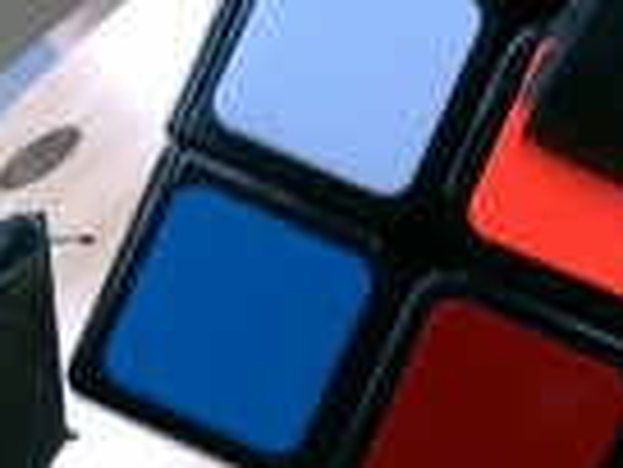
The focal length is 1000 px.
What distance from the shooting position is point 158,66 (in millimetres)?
516

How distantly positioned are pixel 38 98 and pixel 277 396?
1.648ft

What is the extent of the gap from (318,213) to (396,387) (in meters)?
0.017

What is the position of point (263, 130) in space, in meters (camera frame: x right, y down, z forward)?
(-0.004, -0.008, 0.075)

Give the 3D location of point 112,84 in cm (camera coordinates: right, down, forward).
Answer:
(-10.4, -7.8, 52.6)

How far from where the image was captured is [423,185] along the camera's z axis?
0.272 ft

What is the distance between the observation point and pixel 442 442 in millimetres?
86

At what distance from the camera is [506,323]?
0.276ft

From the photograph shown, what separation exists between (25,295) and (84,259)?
12.24 inches

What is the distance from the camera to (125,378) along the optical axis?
0.291 ft

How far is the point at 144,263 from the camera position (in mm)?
88

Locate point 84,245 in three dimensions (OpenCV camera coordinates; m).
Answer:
(-0.091, 0.005, 0.405)

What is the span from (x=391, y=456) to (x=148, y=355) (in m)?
0.023

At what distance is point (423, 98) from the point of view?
74 mm

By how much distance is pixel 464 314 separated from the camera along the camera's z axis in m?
0.084

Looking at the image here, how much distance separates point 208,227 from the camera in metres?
0.086

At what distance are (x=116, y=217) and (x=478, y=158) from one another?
0.343 m

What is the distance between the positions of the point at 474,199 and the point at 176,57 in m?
0.451
